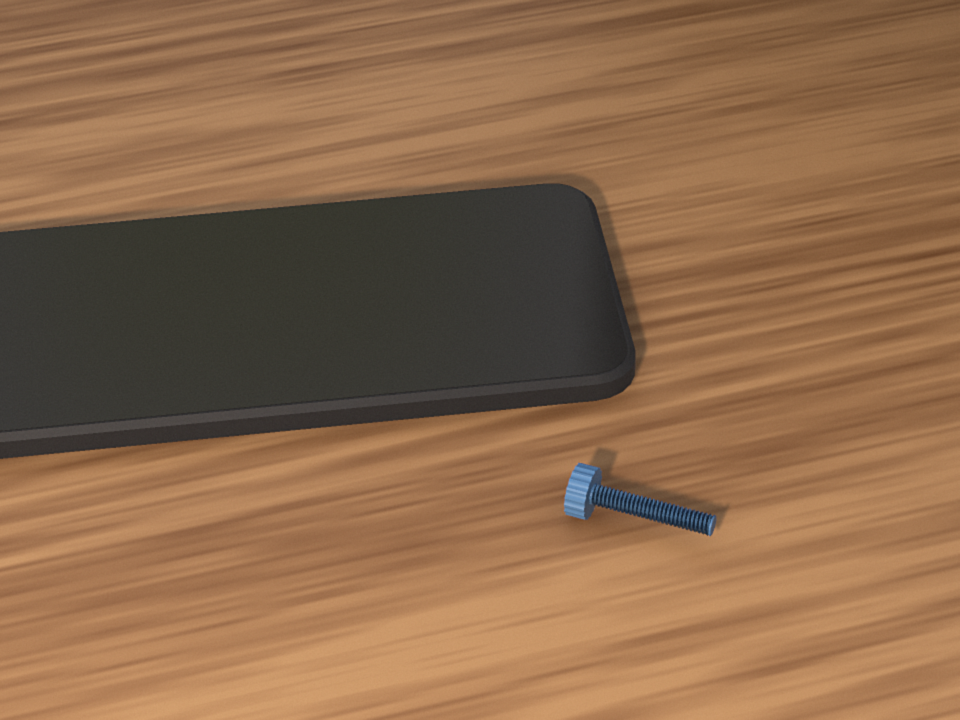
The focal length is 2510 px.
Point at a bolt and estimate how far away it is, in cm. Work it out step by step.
Location: (594, 494)
Opposite edges: (567, 487), (715, 524)
Size in pixels = √((715 - 567)² + (524 - 487)²) = 153 px
Physical size ≈ 3.3 cm
Depth = focal length · physical size / size in pixels = 2510 · 3.3 / 153 = 54.1 cm
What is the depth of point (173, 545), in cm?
55.3
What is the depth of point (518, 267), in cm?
61.2
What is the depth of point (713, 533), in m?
0.55
